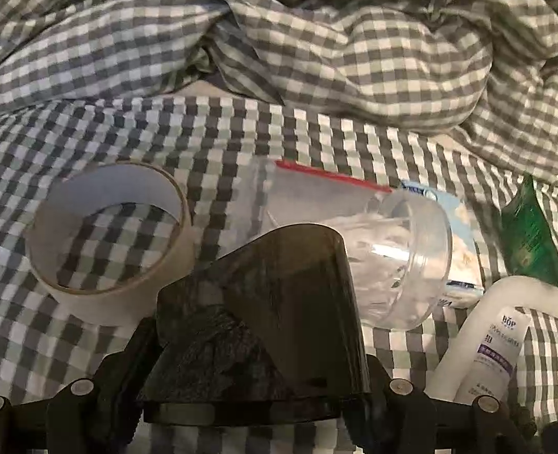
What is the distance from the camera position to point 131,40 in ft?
0.652

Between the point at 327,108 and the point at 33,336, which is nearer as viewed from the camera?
the point at 33,336

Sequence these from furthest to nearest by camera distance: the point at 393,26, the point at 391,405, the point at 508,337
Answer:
1. the point at 393,26
2. the point at 508,337
3. the point at 391,405

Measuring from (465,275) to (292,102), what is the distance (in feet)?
0.566

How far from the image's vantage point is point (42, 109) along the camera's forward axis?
19.8cm

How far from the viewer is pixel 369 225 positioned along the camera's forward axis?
13.1cm

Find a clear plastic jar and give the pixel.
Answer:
[357,246]

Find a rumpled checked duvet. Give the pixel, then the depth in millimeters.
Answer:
(252,1), 202 millimeters

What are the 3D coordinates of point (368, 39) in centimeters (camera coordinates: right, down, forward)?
(7.6, -14.9, 21.8)

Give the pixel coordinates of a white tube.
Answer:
(492, 345)

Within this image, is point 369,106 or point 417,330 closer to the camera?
point 417,330

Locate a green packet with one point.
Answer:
[531, 236]

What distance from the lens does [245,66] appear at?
0.768 ft

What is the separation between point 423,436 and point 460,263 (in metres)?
0.126

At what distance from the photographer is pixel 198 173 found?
192mm

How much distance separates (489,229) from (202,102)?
0.776 feet

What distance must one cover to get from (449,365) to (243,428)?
97mm

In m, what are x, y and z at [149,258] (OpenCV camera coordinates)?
(-0.065, 0.016, 0.153)

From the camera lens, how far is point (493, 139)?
26.2 centimetres

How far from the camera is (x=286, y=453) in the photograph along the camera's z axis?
10.3cm

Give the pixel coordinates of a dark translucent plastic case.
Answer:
(268, 329)

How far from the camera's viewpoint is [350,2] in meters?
0.221
